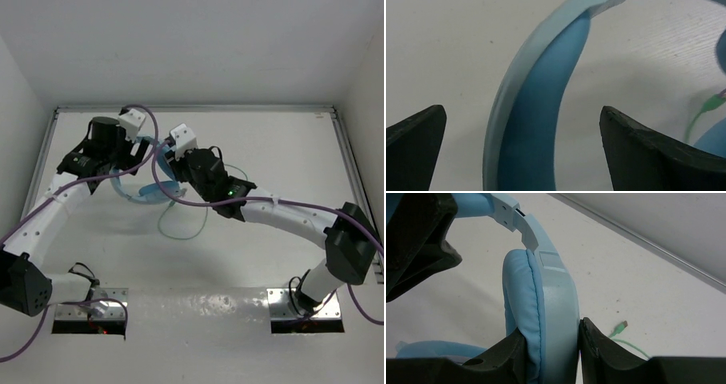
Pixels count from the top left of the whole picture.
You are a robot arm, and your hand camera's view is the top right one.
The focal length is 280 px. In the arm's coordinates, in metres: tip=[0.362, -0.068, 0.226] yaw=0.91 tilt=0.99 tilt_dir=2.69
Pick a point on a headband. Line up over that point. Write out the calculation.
Headband: at (530, 120)
Going straight down, the gripper lands at: (580, 104)
Offset right in the picture ~ 0.019 m, after correcting for the viewing angle (in raw pixels, the point is left of the landing spot)
Offset up in the picture ~ -0.002 m
Picture right, in the arm's axes = (cos(yaw), sin(yaw)) = (cos(0.91), sin(0.91)) = (0.614, 0.790)
Picture up, in the arm's axes = (-sin(yaw), cos(yaw)) = (-0.790, 0.614)
Move = offset right * picture right + offset up * picture up = 0.019 * (0.614, 0.790) + (-0.002) * (-0.790, 0.614) = (0.013, 0.014) m
New position = tip + move = (0.362, -0.068) + (0.013, 0.014) = (0.375, -0.054) m
Length of the move = sqrt(0.013**2 + 0.014**2) = 0.019 m
Already lined up (within 0.02 m)? 0.019 < 0.02, so yes
